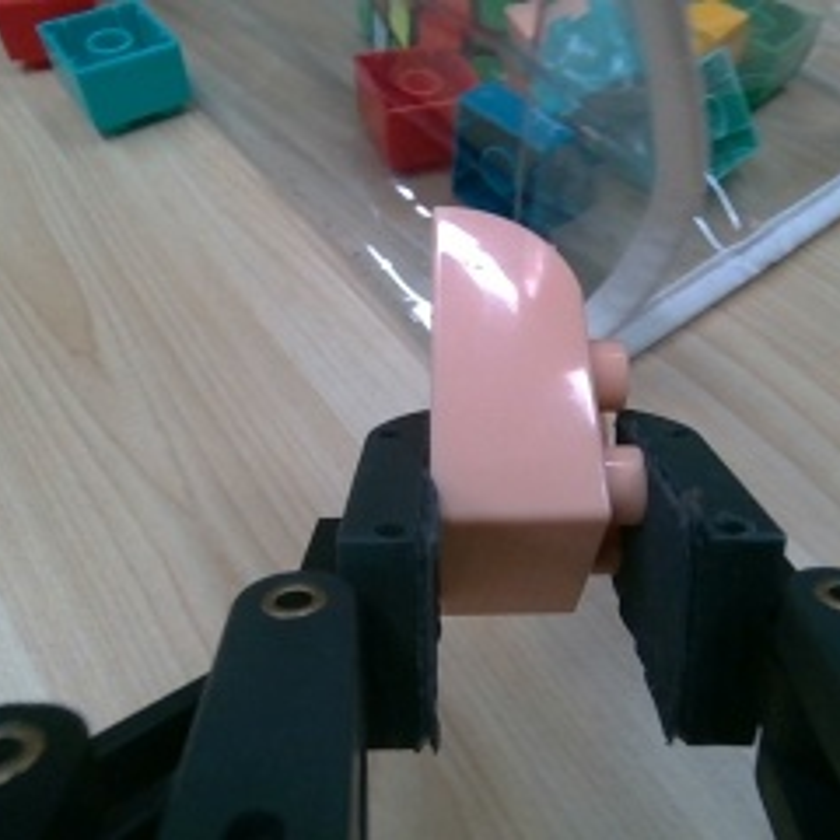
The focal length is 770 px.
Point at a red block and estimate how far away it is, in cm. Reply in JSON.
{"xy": [411, 78], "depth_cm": 22.3}
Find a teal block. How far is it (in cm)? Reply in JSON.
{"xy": [113, 47], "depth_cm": 23.0}
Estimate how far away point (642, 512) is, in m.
0.087
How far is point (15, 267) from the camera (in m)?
0.200
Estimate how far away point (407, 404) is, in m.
0.181
